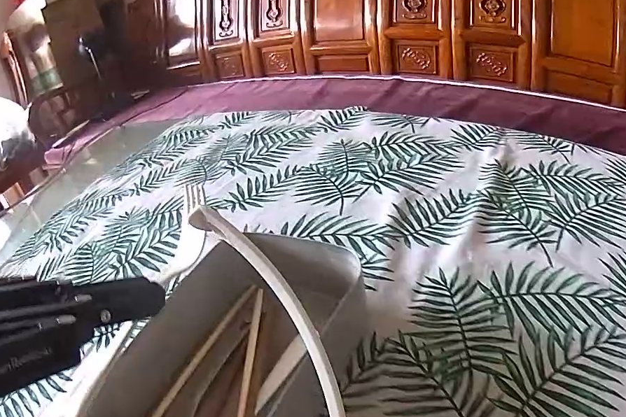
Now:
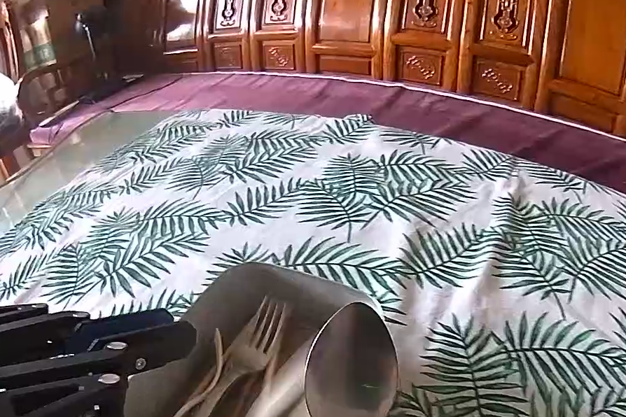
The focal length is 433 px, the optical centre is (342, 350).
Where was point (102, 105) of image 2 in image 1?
[112, 122]
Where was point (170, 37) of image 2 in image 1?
[172, 52]
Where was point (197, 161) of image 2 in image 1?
[201, 160]
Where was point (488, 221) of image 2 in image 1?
[475, 185]
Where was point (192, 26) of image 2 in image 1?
[192, 40]
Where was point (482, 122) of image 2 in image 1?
[478, 104]
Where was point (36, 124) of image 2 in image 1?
[49, 146]
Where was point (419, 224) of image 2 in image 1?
[407, 193]
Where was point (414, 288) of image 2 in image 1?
[402, 249]
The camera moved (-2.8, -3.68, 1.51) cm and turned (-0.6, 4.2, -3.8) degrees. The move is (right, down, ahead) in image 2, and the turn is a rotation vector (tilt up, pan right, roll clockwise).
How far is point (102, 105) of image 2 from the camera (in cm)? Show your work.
Match in image 1: (112, 122)
Lens distortion: too large to triangulate
Depth ≈ 116.2 cm
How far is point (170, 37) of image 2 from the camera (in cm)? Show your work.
Match in image 1: (172, 52)
Lens distortion: too large to triangulate
Depth ≈ 126.7 cm
